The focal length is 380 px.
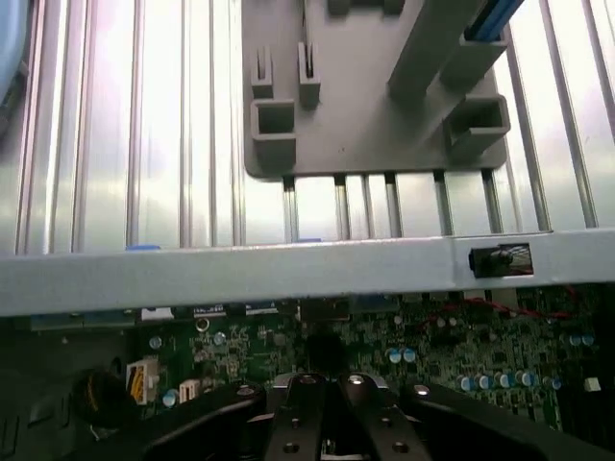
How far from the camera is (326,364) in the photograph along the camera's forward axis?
0.803 feet

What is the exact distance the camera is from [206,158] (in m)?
0.296

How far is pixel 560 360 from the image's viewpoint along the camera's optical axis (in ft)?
0.840

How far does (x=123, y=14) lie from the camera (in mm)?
320

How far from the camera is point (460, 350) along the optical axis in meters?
0.255

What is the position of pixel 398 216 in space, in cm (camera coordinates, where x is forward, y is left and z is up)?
(29.4, -7.1, 1.4)

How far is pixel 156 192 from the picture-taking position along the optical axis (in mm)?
288

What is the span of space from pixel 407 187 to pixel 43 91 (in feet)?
0.991

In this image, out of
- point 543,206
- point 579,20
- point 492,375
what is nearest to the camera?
point 492,375

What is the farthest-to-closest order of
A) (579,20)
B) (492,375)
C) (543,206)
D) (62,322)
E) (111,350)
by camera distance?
1. (579,20)
2. (543,206)
3. (492,375)
4. (111,350)
5. (62,322)

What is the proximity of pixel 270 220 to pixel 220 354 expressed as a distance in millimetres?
103

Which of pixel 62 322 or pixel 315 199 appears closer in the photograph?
pixel 62 322

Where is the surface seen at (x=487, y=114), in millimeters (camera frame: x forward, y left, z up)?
(277, -133, 89)

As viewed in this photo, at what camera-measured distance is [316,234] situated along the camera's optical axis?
28.7cm

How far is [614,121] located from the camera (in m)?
0.318

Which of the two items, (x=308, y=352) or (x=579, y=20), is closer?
(x=308, y=352)

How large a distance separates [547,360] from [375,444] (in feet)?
0.780

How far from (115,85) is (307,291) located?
0.286 metres

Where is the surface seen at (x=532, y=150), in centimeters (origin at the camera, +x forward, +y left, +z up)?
(30.9, -18.7, 7.0)

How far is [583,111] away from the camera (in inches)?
12.56

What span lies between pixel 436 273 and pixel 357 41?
269 mm

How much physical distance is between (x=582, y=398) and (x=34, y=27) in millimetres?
502

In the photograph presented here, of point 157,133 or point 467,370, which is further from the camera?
point 157,133
